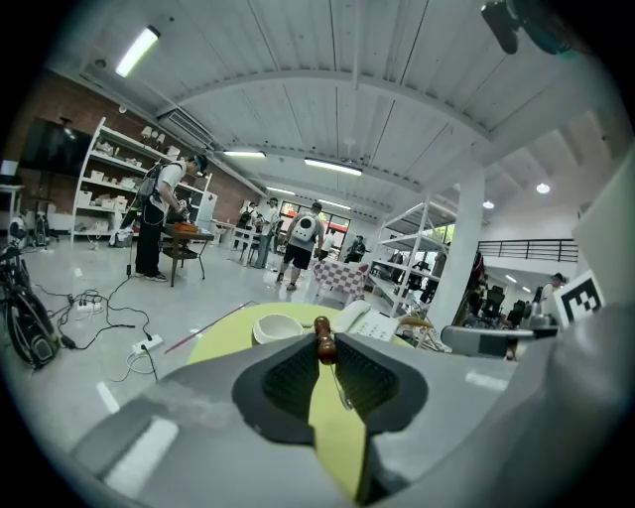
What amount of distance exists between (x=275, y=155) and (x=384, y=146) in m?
2.335

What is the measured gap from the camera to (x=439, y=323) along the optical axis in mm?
1314

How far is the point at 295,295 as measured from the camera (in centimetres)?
241.6

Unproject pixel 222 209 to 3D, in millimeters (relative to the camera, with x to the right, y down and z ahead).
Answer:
(-3075, -1459, 4122)

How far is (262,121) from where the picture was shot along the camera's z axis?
2.093m

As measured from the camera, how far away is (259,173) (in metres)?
4.438

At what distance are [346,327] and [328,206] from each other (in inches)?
177.30

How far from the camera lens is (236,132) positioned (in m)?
2.512

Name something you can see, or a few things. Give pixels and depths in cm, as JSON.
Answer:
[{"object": "cup", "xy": [279, 326], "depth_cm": 28.5}]

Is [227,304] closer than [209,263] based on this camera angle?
Yes

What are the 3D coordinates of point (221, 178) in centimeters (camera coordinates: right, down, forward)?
(-304.4, -241.1, 382.7)

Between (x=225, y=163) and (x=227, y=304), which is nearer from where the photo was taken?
(x=227, y=304)

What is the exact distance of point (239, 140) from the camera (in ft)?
9.316

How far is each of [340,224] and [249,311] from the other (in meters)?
4.359

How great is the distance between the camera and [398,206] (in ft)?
13.046

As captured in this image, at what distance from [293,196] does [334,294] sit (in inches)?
131.02

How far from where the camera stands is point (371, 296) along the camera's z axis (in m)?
3.212

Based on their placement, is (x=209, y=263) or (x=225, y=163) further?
(x=225, y=163)
